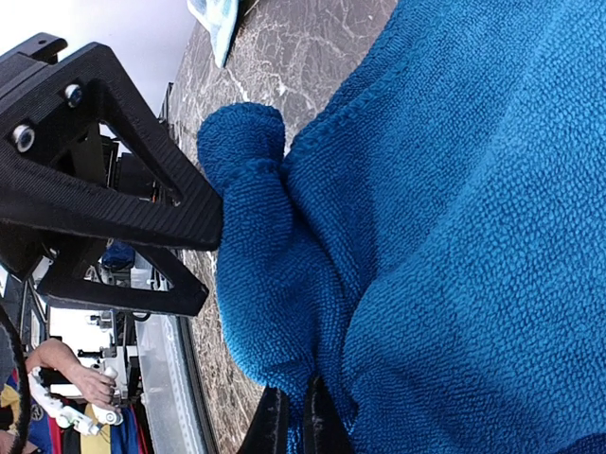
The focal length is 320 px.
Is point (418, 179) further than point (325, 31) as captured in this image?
No

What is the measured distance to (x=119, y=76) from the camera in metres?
0.091

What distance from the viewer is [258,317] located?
8.3 centimetres

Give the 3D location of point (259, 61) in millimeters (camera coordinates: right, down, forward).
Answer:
(-22, -108, 192)

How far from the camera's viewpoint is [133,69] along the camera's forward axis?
49.7 centimetres

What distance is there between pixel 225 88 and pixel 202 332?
7.96 inches

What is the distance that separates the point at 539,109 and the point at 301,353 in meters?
0.080

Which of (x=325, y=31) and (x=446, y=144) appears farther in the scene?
(x=325, y=31)

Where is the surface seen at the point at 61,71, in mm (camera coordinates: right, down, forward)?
(-73, -49, 75)

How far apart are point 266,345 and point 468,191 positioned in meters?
0.062

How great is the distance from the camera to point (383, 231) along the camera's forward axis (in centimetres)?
8.7

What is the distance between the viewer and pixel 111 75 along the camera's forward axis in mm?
88

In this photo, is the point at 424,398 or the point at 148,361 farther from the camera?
the point at 148,361

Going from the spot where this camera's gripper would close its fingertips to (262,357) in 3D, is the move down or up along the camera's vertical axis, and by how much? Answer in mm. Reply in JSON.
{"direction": "up", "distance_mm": 17}

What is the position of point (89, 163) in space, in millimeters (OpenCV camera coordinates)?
(-84, -27, 113)

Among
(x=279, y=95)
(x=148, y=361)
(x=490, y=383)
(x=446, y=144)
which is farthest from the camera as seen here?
(x=148, y=361)

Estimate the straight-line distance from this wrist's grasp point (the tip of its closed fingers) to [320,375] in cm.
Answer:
1.5

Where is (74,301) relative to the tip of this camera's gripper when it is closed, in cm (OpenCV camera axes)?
(-9.0, -2.2, 1.6)

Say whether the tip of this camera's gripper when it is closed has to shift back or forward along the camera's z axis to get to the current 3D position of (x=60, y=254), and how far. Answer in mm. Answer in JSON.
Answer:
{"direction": "forward", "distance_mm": 23}

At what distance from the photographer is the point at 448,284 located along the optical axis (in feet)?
0.202

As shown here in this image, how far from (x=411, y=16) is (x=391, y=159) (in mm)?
51

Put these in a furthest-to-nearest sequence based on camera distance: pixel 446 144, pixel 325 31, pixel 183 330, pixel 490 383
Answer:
pixel 183 330 > pixel 325 31 > pixel 446 144 > pixel 490 383

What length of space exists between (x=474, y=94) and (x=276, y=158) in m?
0.063

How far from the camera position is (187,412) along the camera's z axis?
0.289 m

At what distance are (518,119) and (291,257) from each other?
6.6 cm

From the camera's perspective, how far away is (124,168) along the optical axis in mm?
386

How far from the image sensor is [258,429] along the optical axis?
0.065 metres
